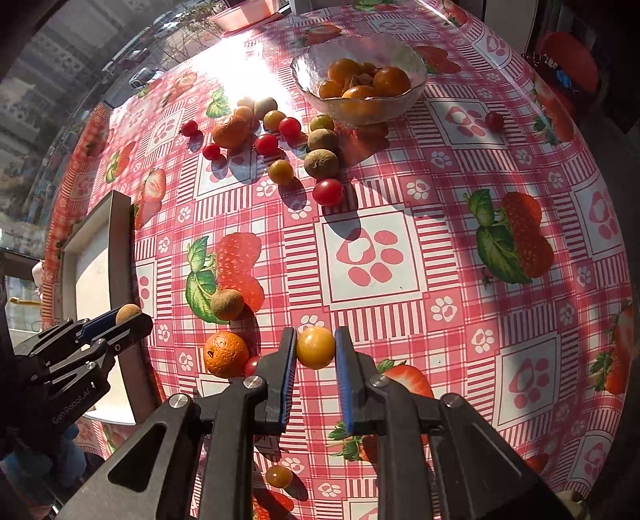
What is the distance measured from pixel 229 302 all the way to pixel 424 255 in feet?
0.493

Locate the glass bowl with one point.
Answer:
[416, 56]

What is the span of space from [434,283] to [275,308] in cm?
12.2

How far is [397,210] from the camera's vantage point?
17.9cm

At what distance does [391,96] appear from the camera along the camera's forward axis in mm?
175

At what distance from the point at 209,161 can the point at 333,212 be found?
16.1 centimetres

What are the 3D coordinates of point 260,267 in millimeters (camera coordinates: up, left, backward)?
(5, 44, -199)

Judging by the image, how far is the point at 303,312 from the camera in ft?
0.603

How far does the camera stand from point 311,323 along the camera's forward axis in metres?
0.181

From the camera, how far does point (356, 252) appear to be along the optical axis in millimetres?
182

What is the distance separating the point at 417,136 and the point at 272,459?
1.040 feet

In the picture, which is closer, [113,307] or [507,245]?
[507,245]

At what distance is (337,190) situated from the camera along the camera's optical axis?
0.176 m

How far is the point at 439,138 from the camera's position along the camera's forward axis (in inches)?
7.09

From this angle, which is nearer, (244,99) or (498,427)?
(498,427)

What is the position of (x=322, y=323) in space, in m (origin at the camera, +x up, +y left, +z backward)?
(-0.037, -0.006, -0.179)

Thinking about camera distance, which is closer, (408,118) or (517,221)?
(517,221)

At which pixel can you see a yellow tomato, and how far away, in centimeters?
(315,347), 11.3 centimeters

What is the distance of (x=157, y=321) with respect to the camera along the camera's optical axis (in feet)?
0.720
